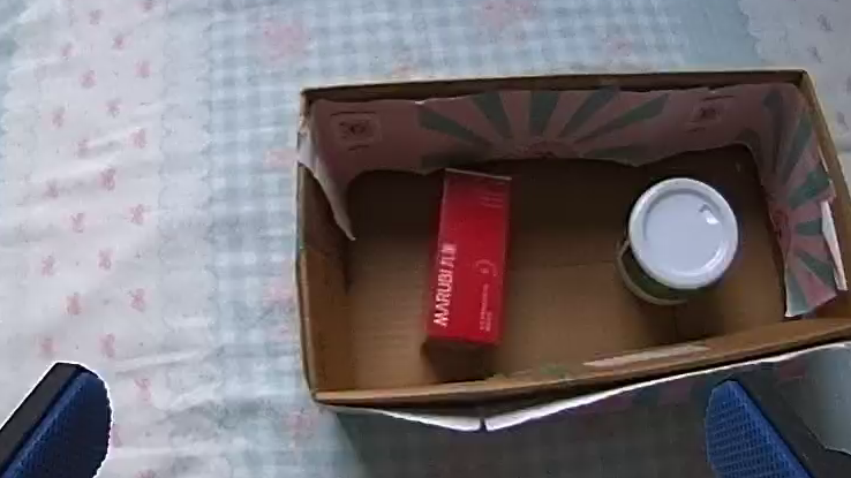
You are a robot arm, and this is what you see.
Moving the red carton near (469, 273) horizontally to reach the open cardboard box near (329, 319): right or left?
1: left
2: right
1
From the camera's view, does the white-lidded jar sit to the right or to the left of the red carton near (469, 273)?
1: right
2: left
1
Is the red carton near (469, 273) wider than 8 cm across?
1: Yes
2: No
2
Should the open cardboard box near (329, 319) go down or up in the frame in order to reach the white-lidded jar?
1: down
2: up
2
